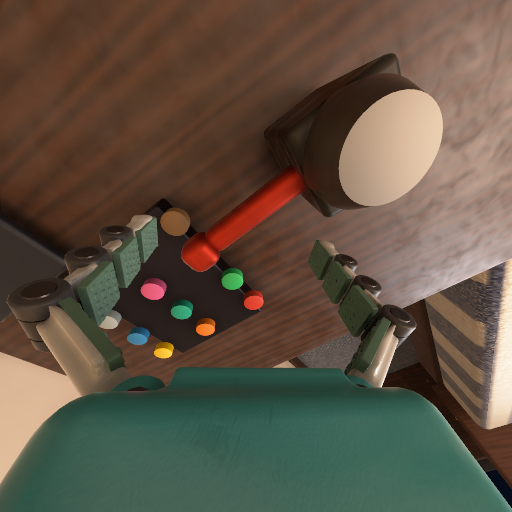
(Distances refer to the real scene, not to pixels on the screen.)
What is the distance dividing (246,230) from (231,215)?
18 millimetres

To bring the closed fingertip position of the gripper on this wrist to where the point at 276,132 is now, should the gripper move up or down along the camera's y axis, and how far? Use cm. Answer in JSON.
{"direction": "up", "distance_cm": 8.1}

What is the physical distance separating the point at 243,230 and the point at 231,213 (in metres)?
0.017

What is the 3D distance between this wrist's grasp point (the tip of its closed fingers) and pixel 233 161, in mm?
120

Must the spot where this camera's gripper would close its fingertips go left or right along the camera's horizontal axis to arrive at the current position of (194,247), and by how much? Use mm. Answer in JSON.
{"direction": "left", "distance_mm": 39}

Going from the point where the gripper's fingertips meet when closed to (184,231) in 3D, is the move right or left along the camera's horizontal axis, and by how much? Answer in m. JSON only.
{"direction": "left", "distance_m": 0.065}

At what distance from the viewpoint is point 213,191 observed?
0.235m

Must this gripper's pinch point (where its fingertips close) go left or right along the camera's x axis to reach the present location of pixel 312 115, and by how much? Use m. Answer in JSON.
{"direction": "right", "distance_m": 0.045}

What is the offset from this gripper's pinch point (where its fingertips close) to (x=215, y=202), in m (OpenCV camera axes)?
(-0.038, -0.055, 0.093)

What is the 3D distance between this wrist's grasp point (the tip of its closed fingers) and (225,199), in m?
0.113

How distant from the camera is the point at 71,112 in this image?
7.24 inches

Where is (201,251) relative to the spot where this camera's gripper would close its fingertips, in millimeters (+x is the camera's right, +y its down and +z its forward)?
(-33, 7, 15)

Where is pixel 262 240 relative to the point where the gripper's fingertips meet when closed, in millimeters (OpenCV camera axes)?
(21, -11, 129)

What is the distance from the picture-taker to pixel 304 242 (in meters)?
0.286

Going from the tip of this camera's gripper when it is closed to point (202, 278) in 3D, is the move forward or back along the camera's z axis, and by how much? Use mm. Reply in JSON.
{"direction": "forward", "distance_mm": 114}

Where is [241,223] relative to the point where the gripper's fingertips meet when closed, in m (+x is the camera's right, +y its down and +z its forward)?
(0.000, -0.016, 0.013)

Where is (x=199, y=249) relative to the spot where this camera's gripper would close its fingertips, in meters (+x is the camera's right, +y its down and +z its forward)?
(-0.035, 0.005, 0.015)

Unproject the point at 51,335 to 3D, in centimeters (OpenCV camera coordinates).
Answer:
(-6.3, 2.5, 6.1)

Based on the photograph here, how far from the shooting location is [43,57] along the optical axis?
16.4cm

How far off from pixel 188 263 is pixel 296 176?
0.370 feet
